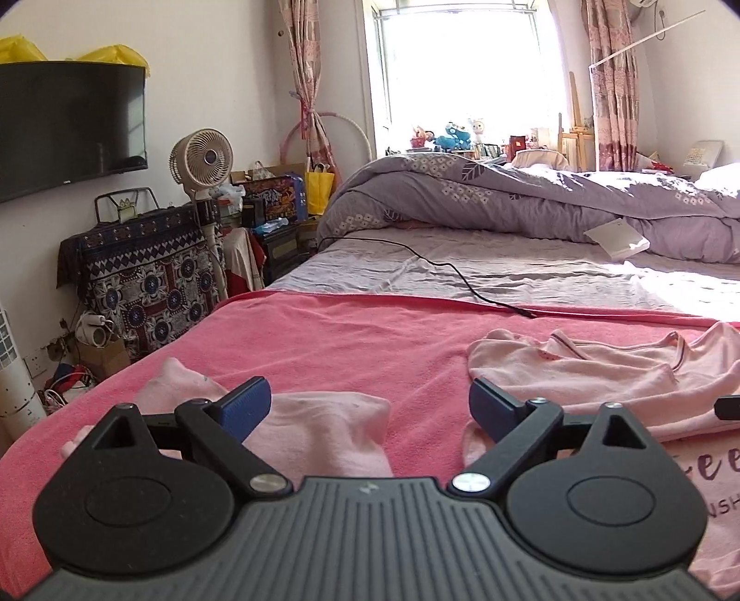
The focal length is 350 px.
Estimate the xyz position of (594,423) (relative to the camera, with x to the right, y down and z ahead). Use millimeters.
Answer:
(59, 33, 75)

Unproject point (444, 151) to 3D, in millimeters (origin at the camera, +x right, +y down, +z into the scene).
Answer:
(636, -1313, 2799)

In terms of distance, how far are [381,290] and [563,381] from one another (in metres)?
0.350

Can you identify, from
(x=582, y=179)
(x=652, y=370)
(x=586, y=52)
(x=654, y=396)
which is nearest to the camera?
(x=654, y=396)

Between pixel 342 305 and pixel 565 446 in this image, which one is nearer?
pixel 565 446

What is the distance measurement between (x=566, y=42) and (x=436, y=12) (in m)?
1.341

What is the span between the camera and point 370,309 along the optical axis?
477 mm

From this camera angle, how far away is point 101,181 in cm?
106.7

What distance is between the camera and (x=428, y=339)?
0.387m

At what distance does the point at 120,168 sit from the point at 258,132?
1287 millimetres

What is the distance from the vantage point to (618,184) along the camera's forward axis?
32.32 inches

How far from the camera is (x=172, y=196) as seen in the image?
59.48 inches

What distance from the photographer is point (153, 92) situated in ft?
4.007

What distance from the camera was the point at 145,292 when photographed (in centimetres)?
113.3

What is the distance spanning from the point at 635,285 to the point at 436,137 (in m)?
2.700

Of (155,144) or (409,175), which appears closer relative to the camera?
(409,175)

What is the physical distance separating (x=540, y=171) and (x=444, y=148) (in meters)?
2.106

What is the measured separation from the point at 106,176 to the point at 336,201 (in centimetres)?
101.7

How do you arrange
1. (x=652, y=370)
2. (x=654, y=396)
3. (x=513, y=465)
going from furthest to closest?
(x=652, y=370), (x=654, y=396), (x=513, y=465)

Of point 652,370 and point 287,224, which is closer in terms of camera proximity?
point 652,370

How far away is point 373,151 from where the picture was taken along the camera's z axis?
7.800 ft

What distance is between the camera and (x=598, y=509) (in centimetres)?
4.4

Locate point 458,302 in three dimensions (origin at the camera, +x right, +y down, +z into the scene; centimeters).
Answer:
(11.7, 0.2, 46.2)
